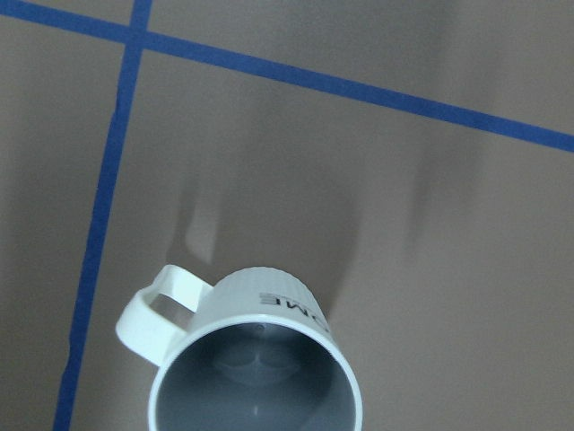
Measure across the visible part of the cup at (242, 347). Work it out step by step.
Actual span ≈ 8.5 cm
Edge pixels: (128, 347), (338, 347)
Apparent span = 338 - 128 = 210 px
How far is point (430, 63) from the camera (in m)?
0.247
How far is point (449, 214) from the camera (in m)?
0.257
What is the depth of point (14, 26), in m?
0.233
